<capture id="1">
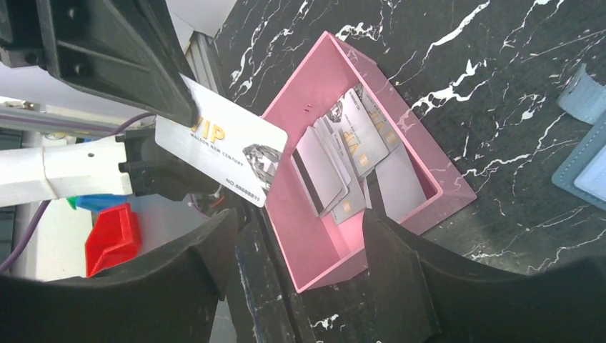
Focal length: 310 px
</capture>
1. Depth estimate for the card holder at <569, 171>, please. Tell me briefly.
Depth: 19.0 centimeters.
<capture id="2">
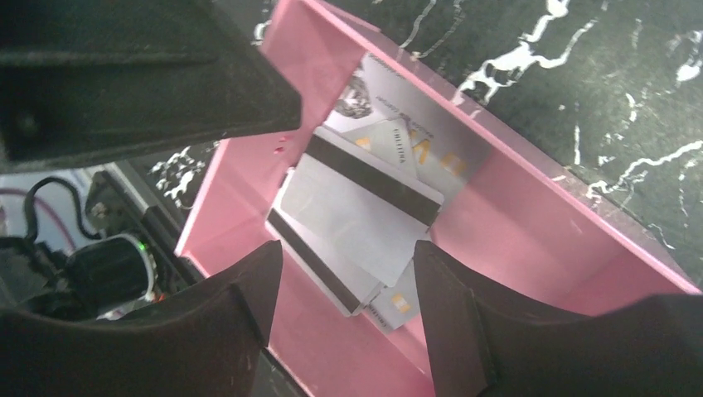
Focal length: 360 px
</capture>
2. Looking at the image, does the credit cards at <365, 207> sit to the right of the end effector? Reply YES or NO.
YES.
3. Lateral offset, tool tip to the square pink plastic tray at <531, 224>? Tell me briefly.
Close to 9.4 centimeters to the right.
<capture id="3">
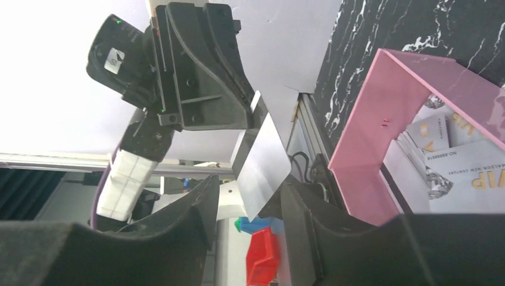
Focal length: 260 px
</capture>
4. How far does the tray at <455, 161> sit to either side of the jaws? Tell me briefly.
That's 17.6 centimeters to the right.
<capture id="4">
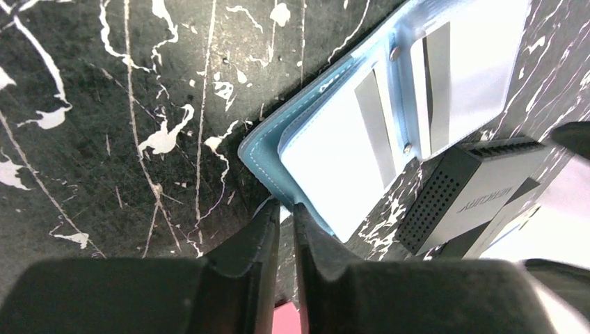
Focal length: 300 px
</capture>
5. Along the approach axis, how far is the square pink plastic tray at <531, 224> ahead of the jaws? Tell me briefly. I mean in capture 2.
I'd say 1.9 centimeters.
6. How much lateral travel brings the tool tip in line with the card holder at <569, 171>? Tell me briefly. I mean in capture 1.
For the card holder at <569, 171>: 17.4 centimeters to the right.
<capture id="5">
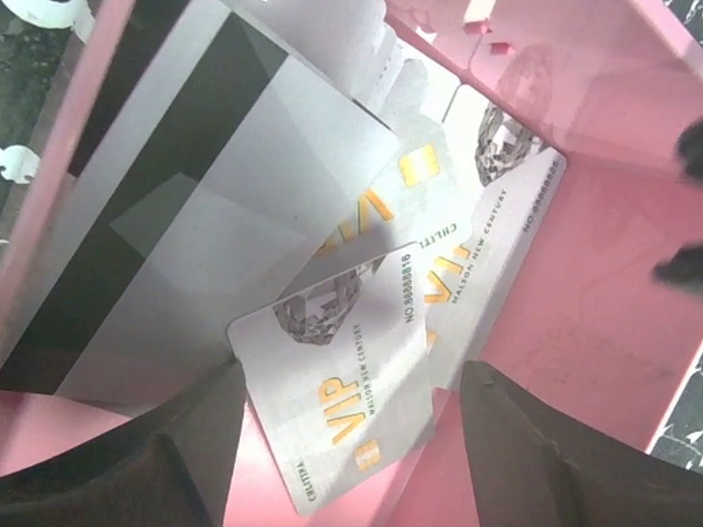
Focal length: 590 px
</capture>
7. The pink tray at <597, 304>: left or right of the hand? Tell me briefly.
It's right for the pink tray at <597, 304>.
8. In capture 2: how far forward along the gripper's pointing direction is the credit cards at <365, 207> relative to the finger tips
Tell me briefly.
Approx. 4.4 centimeters.
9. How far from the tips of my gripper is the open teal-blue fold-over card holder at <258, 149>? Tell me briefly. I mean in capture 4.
Roughly 4.2 centimeters.
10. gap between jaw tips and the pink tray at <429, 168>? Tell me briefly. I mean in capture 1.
My estimate: 9.8 centimeters.
